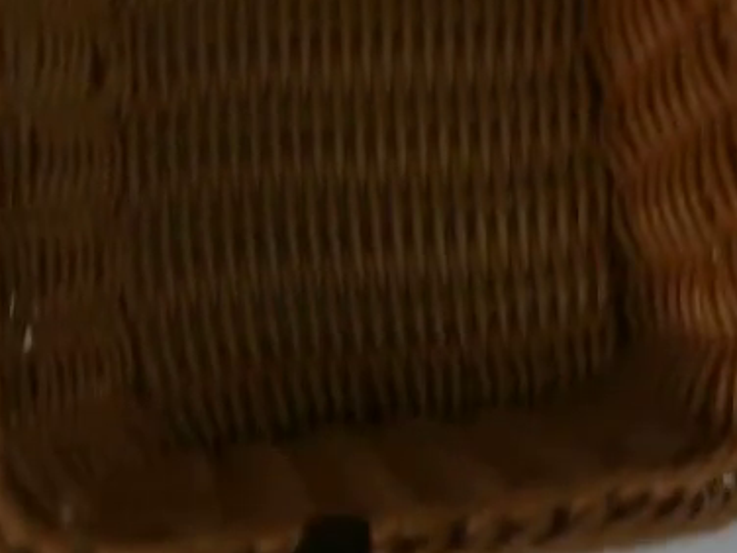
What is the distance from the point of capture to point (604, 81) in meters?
0.318

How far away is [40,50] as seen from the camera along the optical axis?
296 millimetres

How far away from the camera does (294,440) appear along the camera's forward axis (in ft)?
1.012

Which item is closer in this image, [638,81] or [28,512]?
[28,512]

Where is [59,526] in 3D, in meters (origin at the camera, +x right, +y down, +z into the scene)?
(-0.066, 0.054, 0.260)

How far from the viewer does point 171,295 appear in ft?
1.032

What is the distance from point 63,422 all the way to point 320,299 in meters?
0.072

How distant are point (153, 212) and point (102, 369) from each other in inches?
1.70

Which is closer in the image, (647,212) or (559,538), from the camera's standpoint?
(559,538)

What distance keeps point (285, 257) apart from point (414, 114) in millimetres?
52

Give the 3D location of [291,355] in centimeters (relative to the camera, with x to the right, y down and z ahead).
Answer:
(-2.0, 2.1, 31.4)

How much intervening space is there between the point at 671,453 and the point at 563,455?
0.024m

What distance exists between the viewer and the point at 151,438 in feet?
1.011

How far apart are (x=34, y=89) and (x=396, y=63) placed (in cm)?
9.5

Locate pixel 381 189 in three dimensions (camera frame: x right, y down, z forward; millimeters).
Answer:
(3, -23, 319)

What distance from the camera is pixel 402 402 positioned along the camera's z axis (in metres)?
0.315

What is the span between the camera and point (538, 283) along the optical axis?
0.318 meters

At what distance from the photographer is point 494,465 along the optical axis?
0.272 metres

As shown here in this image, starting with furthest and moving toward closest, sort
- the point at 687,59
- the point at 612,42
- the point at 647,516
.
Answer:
1. the point at 612,42
2. the point at 687,59
3. the point at 647,516

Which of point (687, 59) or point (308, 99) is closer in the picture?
point (687, 59)

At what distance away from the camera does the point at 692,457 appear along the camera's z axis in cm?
25.7

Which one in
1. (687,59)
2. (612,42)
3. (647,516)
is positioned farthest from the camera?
(612,42)

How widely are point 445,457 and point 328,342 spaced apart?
0.050 m
